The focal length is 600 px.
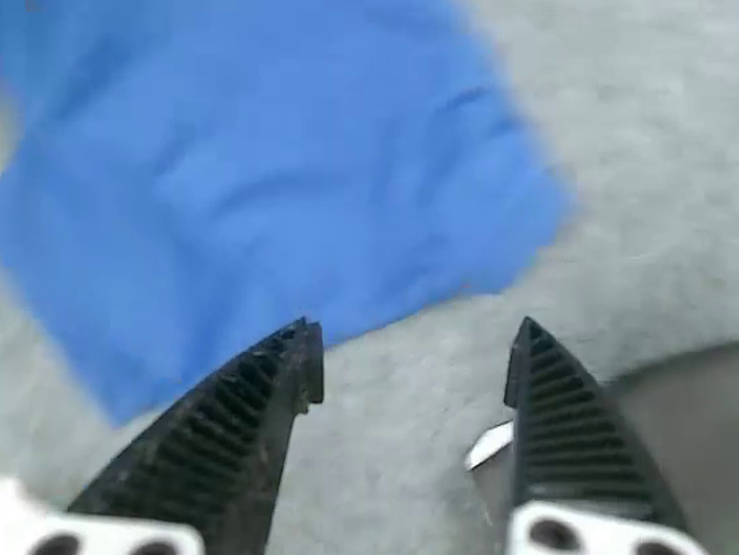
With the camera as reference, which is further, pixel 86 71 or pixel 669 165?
pixel 669 165

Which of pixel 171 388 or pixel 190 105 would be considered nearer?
pixel 190 105

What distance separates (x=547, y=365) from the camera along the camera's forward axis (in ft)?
0.389

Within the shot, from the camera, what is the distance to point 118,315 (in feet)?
0.799

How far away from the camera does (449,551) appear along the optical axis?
308 mm

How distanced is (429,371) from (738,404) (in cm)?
12.5

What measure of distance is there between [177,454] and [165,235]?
15.7 centimetres

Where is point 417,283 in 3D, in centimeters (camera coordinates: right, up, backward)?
(2.0, -0.3, -25.3)

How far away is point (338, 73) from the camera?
0.221 m

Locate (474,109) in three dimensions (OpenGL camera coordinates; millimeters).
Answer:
(40, 65, -232)

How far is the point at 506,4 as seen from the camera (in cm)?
22.0

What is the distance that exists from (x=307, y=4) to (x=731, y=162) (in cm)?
18.3

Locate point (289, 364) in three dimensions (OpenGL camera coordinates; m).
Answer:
(-0.016, -0.017, -0.119)

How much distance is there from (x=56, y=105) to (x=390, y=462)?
205 millimetres

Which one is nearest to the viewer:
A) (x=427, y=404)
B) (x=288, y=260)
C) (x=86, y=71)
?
(x=86, y=71)

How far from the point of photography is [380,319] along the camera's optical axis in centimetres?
25.7

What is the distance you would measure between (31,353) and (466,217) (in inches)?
7.29

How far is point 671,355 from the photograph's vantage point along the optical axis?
28.2 cm

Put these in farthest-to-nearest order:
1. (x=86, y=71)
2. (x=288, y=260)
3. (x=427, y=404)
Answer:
(x=427, y=404) → (x=288, y=260) → (x=86, y=71)

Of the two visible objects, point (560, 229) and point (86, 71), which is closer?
point (86, 71)

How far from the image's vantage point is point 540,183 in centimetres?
24.5

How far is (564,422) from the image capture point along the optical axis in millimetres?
100

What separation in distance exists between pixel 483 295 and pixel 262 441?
17.4cm
